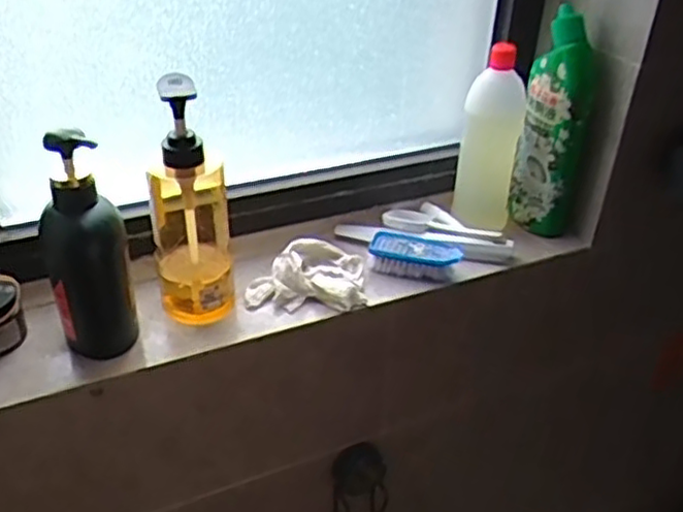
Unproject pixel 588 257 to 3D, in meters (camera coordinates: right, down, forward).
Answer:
(0.283, 0.002, 0.828)

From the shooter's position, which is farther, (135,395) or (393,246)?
(393,246)

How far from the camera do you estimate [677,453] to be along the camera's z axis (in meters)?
1.22

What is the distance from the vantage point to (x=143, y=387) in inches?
24.98

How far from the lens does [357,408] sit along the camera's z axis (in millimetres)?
814

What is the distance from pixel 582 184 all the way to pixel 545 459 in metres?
0.51

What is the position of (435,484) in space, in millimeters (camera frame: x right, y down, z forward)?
(130, 315, 998)

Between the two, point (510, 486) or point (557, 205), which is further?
point (510, 486)

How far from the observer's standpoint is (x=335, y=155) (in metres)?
0.81

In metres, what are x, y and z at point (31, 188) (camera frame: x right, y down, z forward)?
(-0.284, -0.062, 0.662)

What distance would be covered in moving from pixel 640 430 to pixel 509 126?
2.111ft

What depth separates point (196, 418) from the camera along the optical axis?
26.92 inches

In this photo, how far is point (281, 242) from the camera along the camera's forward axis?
0.78 metres

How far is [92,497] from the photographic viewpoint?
0.68 m

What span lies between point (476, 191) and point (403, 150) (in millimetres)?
156

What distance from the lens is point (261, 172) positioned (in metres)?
0.81

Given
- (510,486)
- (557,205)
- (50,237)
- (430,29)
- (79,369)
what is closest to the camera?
(50,237)

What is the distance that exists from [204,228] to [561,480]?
2.612 feet

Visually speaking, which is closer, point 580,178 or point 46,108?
point 46,108

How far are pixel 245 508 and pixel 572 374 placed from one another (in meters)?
0.49

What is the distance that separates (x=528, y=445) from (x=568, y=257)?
386mm

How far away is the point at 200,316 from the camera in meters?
0.69

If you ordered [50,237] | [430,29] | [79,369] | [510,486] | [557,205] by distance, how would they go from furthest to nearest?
[510,486]
[557,205]
[430,29]
[79,369]
[50,237]
